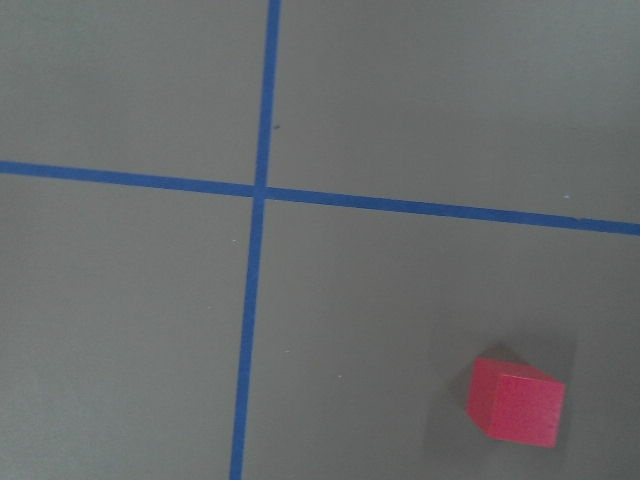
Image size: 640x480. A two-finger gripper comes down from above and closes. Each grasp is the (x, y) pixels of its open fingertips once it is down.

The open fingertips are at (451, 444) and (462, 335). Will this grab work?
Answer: No

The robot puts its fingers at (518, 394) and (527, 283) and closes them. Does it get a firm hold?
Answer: No

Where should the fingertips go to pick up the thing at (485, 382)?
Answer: [[453, 380], [563, 411]]

